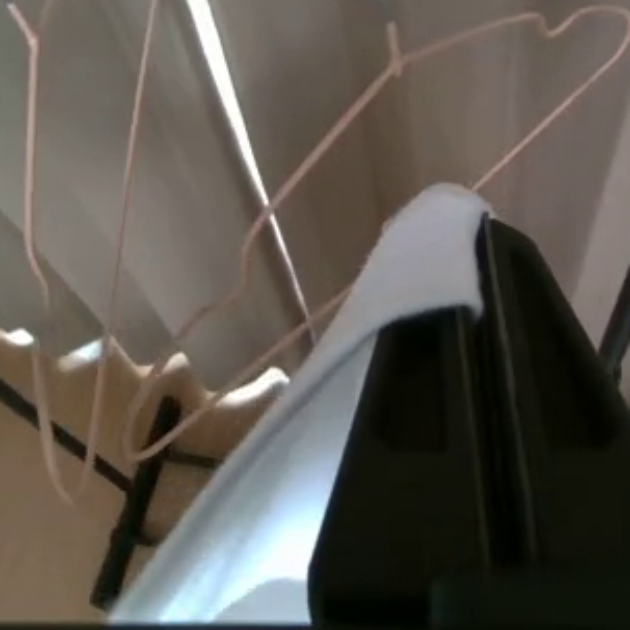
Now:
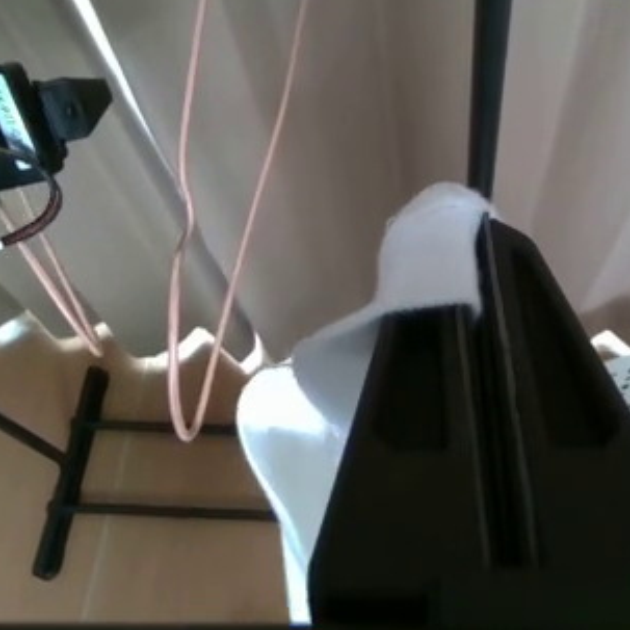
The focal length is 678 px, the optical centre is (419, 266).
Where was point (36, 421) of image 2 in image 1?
[107, 447]
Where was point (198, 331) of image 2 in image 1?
[273, 371]
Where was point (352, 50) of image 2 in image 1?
[479, 126]
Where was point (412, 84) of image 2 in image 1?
[536, 162]
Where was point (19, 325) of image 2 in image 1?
[101, 347]
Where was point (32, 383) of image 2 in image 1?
[107, 408]
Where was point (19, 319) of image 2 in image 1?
[101, 340]
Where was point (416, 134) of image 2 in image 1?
[531, 210]
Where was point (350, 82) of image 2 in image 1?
[471, 155]
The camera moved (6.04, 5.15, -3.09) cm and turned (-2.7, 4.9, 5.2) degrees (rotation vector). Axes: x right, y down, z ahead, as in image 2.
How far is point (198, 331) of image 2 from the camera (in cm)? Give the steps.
In image 1: (273, 371)
Lens distortion: small
Without the rotation = (273, 371) rotated by (2.7, -4.9, -5.2) degrees = (221, 356)
Disparity in y = 356 - 331 = 25 px
Pixels from centre = 356 - 266 = 90 px
Depth = (focal length * move down - pixels from centre * move ahead) / disparity = (678 * 5.15 - 90 * (-3.09)) / 25 = (3491.7 - (-278.1)) / 25 = 3769.8 / 25 = 150.8 cm
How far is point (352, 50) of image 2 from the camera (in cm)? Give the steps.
In image 1: (479, 126)
Lens distortion: small
Without the rotation = (479, 126) rotated by (2.7, -4.9, -5.2) degrees = (407, 91)
Disparity in x = 407 - 352 = 55 px
Pixels from centre = 407 - 419 = -12 px
Depth = (focal length * move right - pixels from centre * move ahead) / disparity = (678 * 6.04 - (-12) * (-3.09)) / 55 = (4095.12 - 37.08) / 55 = 4058.04 / 55 = 73.8 cm
